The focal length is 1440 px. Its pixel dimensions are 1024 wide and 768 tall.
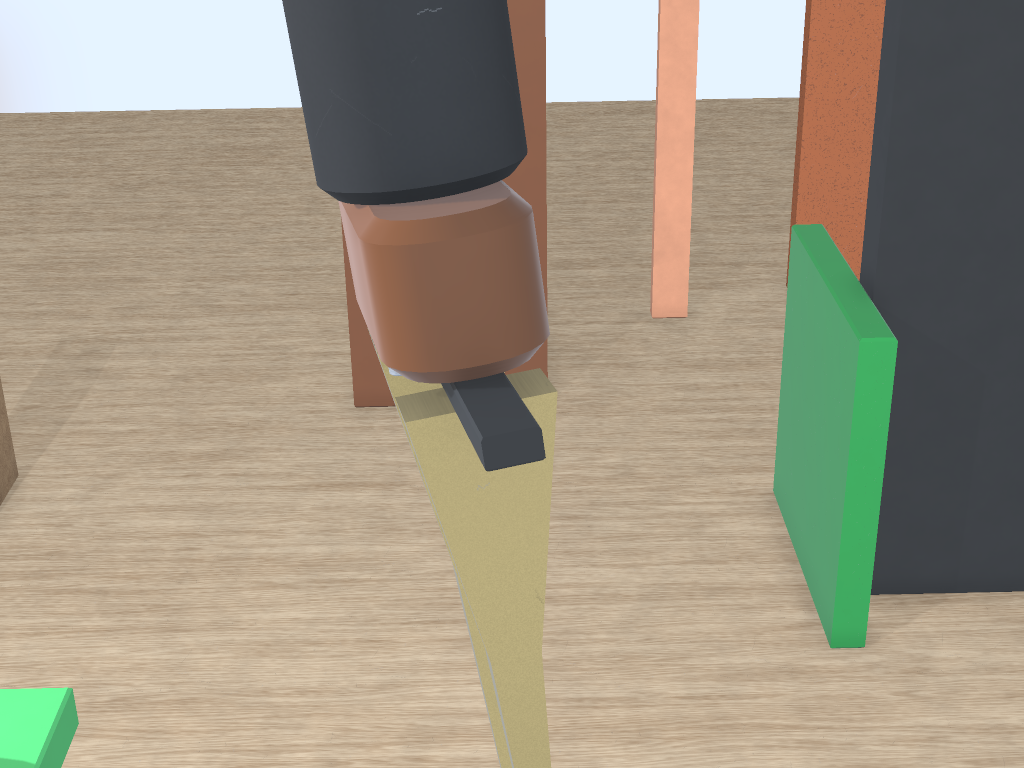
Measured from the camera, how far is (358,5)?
0.25 m

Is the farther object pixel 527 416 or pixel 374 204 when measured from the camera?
pixel 374 204

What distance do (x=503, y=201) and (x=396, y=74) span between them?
29mm

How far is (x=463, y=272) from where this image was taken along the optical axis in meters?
0.25

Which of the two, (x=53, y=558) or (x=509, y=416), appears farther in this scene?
(x=53, y=558)

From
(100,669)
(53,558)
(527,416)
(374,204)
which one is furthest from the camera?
(53,558)

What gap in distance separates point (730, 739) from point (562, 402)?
3.503 ft

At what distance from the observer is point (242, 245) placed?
12.420 feet

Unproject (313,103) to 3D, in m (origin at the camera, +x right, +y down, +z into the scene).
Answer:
(-0.036, -0.052, 0.264)

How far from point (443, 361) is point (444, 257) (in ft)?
0.06

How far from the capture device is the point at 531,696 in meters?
0.29

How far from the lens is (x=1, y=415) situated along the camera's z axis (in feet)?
8.44

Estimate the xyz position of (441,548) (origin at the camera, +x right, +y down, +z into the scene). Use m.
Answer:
(-0.118, 0.276, 2.410)

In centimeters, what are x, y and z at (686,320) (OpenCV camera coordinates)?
(39.8, -14.5, 328.0)

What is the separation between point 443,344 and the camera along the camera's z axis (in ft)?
0.83

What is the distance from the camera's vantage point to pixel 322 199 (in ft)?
13.54

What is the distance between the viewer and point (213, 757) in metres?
1.94

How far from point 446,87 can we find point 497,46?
0.046 feet

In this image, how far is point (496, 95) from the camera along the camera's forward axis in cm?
26.3

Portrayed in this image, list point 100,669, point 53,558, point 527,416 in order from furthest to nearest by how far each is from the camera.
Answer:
point 53,558 → point 100,669 → point 527,416

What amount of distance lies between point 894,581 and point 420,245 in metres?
2.12
